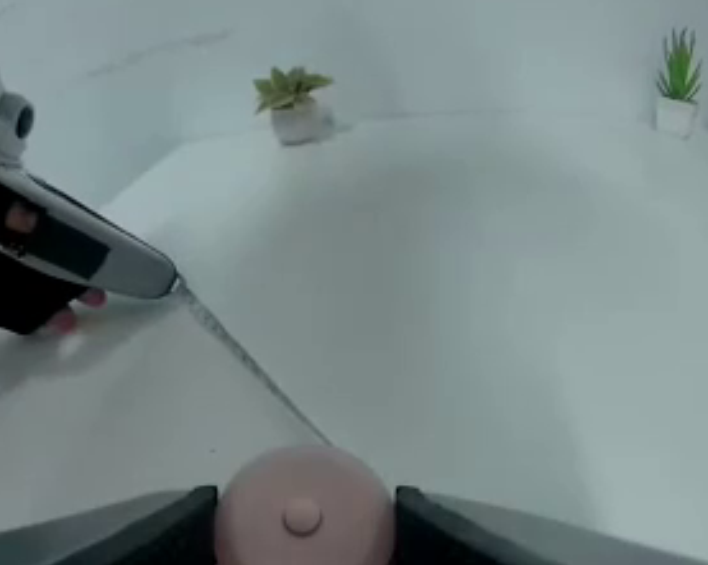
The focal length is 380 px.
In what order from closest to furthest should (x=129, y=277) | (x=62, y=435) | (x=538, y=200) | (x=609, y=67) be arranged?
(x=62, y=435), (x=129, y=277), (x=538, y=200), (x=609, y=67)

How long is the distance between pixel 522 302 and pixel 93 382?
0.216 m

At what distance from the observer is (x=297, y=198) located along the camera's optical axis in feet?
1.038

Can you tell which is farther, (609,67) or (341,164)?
(609,67)

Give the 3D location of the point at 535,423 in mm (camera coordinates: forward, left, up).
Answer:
(131, -67, -50)

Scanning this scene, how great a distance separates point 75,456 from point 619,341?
0.795 feet

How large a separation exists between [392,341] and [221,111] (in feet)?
1.557

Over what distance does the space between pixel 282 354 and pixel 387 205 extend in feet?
0.515

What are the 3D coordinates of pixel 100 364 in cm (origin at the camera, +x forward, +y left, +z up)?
(17.2, 13.0, -4.2)

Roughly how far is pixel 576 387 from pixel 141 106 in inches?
24.20

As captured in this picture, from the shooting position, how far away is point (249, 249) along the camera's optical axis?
254 millimetres

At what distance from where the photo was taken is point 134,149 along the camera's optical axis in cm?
53.5

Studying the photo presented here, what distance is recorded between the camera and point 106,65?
45.9 cm

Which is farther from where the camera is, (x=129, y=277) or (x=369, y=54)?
(x=369, y=54)

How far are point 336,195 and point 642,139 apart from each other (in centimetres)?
37.8

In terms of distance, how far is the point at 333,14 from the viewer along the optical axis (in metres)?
0.435

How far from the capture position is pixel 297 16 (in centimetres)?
43.7

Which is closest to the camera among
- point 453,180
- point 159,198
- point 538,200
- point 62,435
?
point 62,435

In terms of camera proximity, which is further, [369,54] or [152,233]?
[369,54]

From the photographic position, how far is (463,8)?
16.76 inches

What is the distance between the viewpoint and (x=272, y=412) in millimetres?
144

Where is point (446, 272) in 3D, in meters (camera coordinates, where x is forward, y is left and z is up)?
(0.212, -0.051, 0.006)

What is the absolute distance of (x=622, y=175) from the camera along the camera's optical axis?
31.0cm
